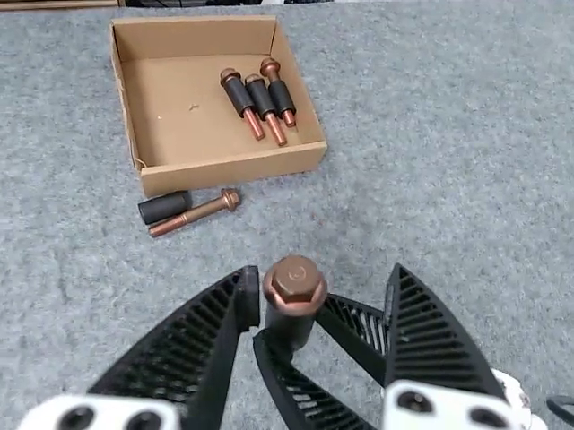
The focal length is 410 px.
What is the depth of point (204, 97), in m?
0.406
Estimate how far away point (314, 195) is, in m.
0.377
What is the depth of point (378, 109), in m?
0.433
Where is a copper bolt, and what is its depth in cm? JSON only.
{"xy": [230, 199], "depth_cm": 34.3}
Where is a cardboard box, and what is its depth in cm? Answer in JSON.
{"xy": [190, 139], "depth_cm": 38.3}
